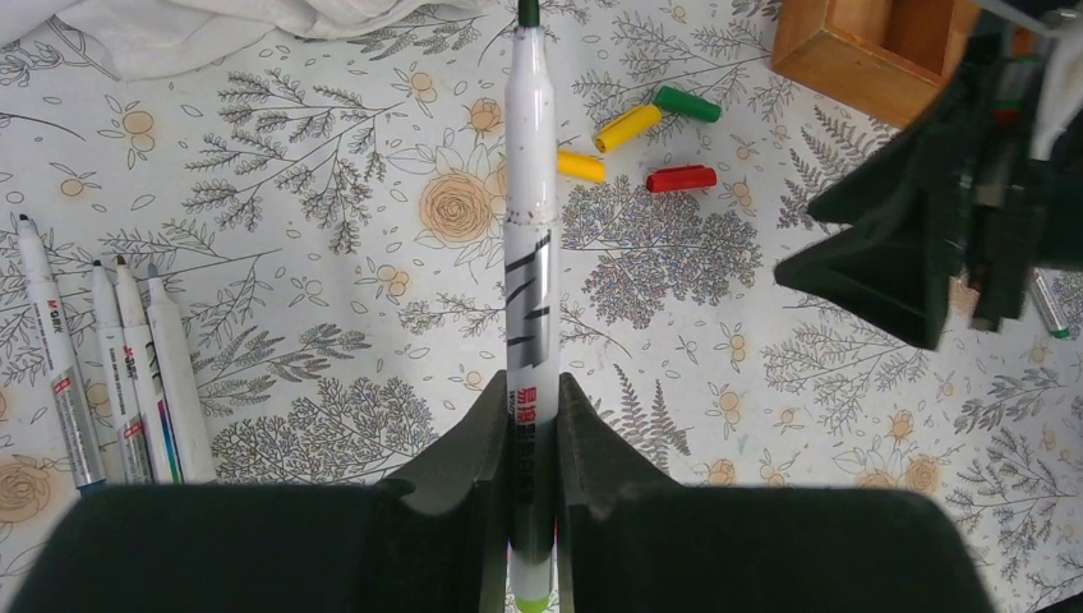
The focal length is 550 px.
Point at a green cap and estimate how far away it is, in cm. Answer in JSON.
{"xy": [674, 101], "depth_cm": 32.7}
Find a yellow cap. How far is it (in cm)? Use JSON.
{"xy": [641, 118], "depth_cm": 32.0}
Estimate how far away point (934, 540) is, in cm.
3.3
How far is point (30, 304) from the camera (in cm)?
24.9
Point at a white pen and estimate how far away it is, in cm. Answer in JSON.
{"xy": [65, 379], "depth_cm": 24.7}
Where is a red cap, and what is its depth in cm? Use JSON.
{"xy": [686, 178], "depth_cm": 32.6}
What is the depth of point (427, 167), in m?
0.297
